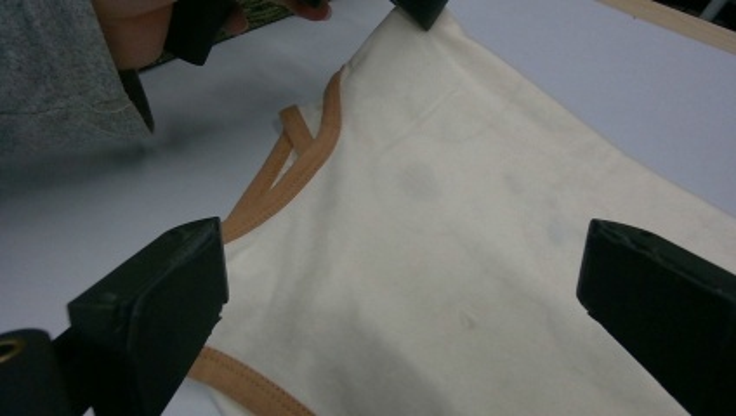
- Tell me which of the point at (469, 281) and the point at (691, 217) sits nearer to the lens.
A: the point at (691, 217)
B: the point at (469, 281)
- B
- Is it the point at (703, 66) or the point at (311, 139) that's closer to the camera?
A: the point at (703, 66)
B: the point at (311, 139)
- B
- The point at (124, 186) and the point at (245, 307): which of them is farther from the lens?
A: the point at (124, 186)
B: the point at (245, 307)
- A
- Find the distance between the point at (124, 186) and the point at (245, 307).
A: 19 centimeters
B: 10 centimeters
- B
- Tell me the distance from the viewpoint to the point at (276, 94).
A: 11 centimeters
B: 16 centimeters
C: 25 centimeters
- C
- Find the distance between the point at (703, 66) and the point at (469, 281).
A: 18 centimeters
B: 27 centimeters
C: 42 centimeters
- B
